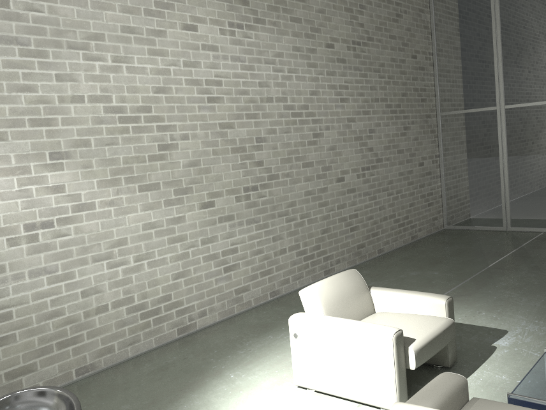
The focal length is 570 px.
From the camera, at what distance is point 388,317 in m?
4.21

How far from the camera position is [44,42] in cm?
435

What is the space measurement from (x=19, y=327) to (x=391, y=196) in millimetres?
5812

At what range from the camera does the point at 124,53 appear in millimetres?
4911

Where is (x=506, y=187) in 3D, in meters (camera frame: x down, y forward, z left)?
(-0.29, 9.23, -3.79)

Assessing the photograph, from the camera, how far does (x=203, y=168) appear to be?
5634mm

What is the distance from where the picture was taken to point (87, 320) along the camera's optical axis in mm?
4646

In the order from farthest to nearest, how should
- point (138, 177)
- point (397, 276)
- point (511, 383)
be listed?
point (397, 276) > point (138, 177) > point (511, 383)

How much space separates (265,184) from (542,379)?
366 centimetres

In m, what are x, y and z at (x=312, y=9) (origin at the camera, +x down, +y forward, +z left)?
(-2.45, 7.04, -0.50)

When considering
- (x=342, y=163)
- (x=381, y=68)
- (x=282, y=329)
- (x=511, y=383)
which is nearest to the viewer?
(x=511, y=383)

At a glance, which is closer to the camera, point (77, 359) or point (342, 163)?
point (77, 359)

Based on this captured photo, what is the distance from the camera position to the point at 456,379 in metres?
2.79

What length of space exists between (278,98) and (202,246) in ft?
6.63

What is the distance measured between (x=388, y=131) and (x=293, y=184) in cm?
246

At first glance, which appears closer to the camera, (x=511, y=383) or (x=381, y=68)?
(x=511, y=383)

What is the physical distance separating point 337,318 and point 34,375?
2.36m

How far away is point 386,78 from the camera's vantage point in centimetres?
846

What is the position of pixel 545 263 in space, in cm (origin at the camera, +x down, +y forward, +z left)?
(72, 702, -335)

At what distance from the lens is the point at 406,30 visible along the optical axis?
897 centimetres

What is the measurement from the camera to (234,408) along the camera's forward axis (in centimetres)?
386

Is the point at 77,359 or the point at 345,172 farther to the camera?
the point at 345,172

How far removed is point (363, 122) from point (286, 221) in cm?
219
